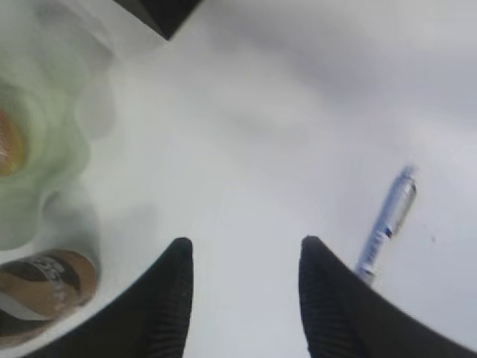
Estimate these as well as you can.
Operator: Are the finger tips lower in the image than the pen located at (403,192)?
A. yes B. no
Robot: A
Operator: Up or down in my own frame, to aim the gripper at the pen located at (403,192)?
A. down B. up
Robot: A
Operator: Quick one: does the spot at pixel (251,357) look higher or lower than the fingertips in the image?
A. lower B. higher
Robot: A
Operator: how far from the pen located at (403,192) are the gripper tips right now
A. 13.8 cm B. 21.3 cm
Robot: B
